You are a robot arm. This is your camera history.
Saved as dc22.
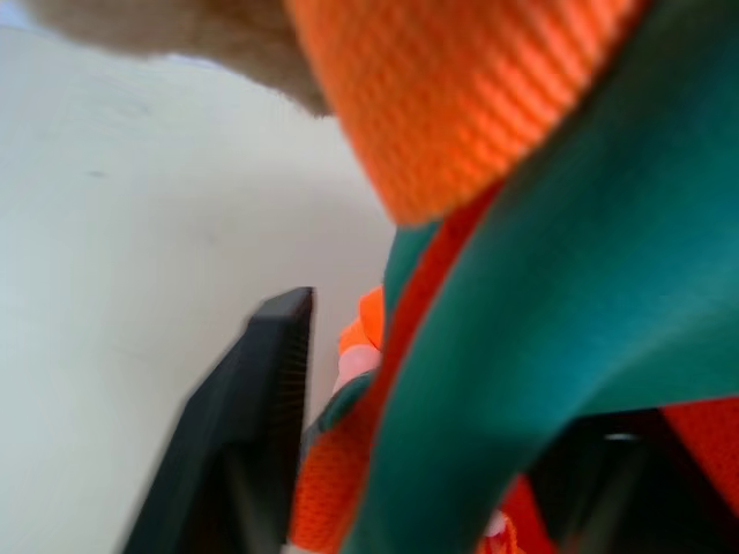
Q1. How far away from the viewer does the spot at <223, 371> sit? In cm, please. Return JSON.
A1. {"value_cm": 6.9}

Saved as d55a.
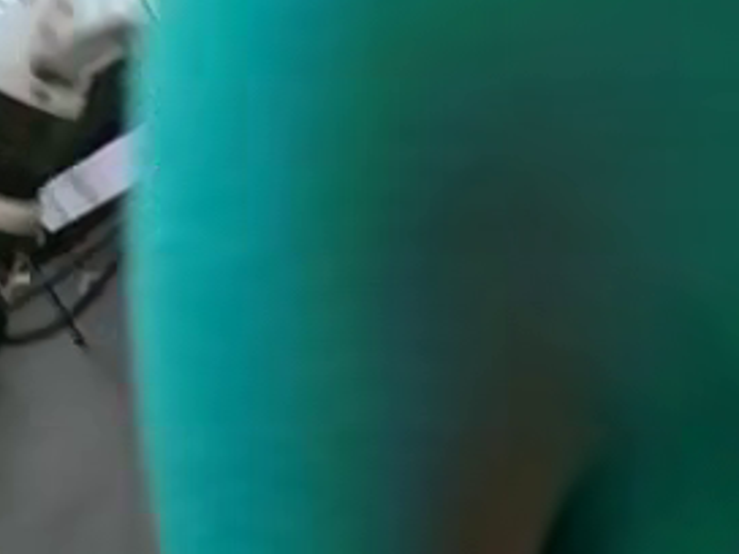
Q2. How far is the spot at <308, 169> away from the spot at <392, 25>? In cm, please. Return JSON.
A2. {"value_cm": 0.7}

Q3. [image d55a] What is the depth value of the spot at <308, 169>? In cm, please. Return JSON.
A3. {"value_cm": 4.9}

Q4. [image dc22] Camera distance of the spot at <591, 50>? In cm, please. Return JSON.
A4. {"value_cm": 4.9}

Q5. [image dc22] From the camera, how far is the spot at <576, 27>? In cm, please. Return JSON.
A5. {"value_cm": 4.8}

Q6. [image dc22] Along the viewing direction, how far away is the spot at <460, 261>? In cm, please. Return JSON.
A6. {"value_cm": 6.2}

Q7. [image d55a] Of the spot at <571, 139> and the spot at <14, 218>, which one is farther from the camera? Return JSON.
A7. {"value": "spot at <14, 218>"}

